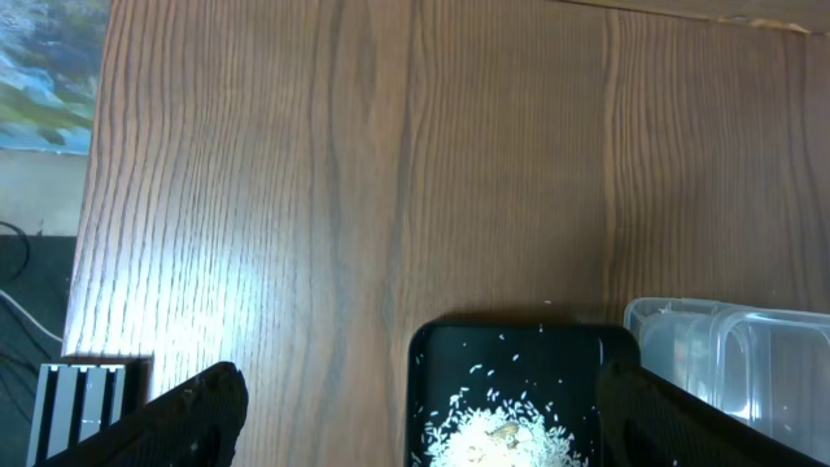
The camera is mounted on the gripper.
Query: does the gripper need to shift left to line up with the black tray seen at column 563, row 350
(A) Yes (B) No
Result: B
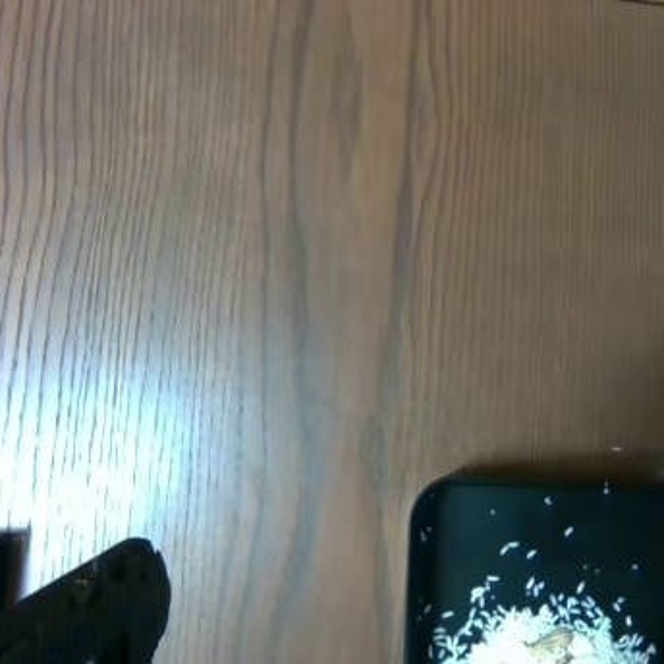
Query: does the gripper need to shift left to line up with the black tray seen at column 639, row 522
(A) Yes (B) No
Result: B
